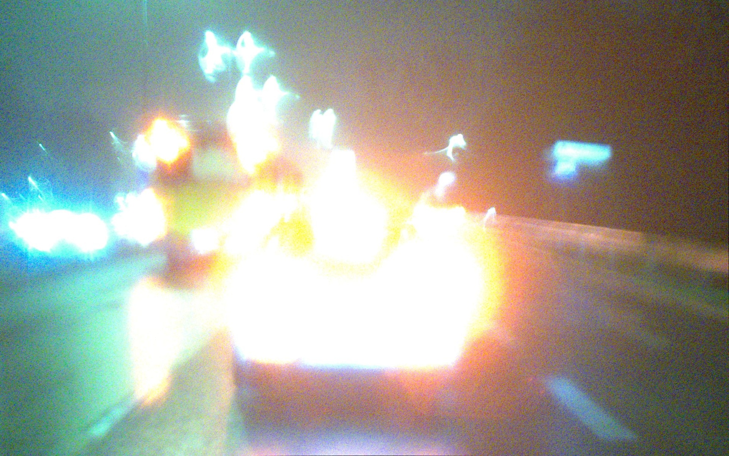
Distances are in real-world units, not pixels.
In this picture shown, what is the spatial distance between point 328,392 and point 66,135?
34.7 m

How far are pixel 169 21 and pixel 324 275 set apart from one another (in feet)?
114

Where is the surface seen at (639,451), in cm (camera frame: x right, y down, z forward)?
(176, 143, 824)

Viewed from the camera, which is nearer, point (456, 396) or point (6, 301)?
point (456, 396)

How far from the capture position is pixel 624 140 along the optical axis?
130 ft

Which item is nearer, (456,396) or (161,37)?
(456,396)

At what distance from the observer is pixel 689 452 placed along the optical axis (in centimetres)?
807

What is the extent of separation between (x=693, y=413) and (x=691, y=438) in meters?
1.09

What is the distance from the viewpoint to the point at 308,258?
909 centimetres

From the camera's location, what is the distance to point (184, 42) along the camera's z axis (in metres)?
42.6

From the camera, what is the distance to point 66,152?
42.2 metres

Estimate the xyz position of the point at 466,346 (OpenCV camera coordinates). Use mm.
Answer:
(735, 861, 9154)

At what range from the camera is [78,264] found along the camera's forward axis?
2785 centimetres

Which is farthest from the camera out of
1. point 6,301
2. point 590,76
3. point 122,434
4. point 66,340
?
point 590,76

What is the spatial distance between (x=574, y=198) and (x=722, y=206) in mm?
5949

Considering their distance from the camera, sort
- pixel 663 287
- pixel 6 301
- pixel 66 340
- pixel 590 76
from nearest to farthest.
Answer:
pixel 66 340 < pixel 6 301 < pixel 663 287 < pixel 590 76

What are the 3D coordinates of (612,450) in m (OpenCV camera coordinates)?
(1.56, 1.41, 8.11)

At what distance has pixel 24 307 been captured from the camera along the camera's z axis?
17805 mm

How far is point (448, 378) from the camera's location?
29.6ft

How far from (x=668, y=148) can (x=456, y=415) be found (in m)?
31.4

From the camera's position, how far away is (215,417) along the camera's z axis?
9358 millimetres

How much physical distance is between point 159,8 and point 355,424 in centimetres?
3489

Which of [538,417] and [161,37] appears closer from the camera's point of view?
[538,417]
